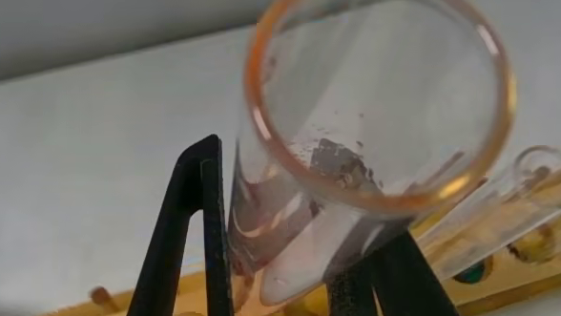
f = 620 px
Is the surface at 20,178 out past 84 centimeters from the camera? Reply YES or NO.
NO

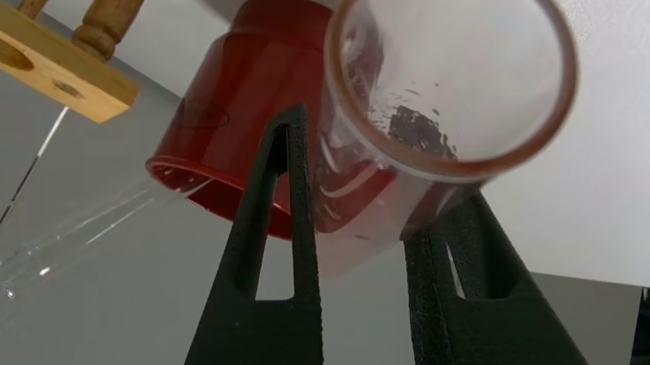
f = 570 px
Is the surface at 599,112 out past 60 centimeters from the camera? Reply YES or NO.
NO

